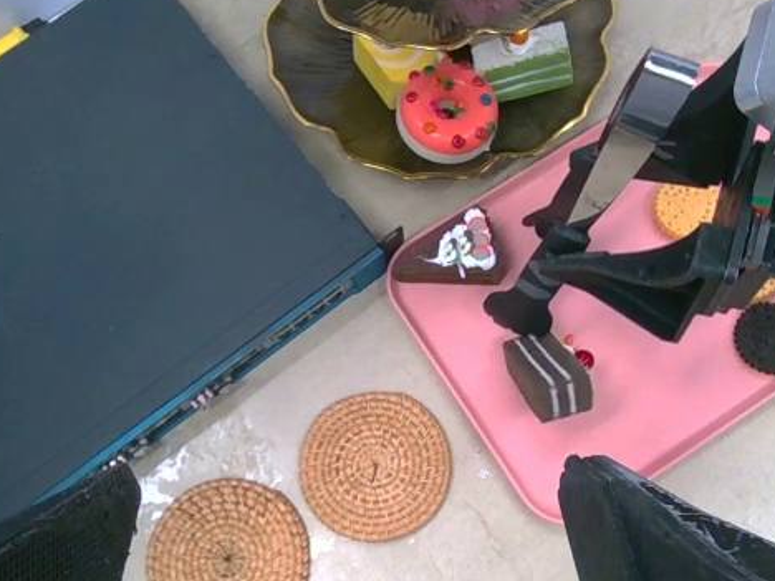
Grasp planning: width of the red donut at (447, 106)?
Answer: roughly 6.6 centimeters
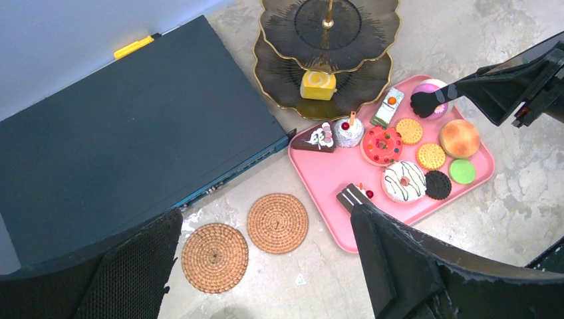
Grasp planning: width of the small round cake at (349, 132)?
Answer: roughly 5.1 centimeters
